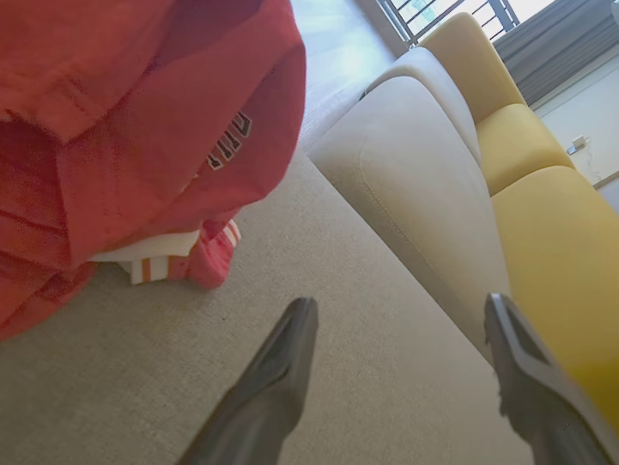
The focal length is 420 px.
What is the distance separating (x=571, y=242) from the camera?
1.00 m

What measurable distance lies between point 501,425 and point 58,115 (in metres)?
0.49

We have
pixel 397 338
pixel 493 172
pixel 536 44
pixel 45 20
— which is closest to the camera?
pixel 45 20

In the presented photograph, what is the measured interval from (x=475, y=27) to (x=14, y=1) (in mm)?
2717

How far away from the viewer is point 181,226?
213 mm

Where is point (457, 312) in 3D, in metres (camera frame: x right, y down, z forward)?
(0.271, 0.148, 0.747)

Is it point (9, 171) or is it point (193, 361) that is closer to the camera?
point (9, 171)

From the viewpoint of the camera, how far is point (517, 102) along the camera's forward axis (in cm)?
232.2

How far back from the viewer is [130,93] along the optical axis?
6.53 inches

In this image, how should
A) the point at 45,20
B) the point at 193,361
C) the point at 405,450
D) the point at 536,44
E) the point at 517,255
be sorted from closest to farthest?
the point at 45,20 < the point at 193,361 < the point at 405,450 < the point at 517,255 < the point at 536,44

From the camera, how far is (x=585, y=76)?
270.5 cm

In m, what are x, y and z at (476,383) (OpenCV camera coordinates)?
(0.190, 0.175, 0.458)

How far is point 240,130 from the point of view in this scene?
199 mm

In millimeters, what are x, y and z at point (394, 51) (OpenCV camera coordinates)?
(665, -1441, 3298)

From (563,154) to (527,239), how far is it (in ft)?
2.13

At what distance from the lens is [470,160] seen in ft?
4.52

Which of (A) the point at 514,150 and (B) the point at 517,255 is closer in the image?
(B) the point at 517,255

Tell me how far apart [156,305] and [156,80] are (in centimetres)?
11.8

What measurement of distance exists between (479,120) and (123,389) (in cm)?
256.1

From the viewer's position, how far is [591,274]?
0.87m

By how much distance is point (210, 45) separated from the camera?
166 mm

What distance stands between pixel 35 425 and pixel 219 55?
6.11 inches

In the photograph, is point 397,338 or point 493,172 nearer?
point 397,338
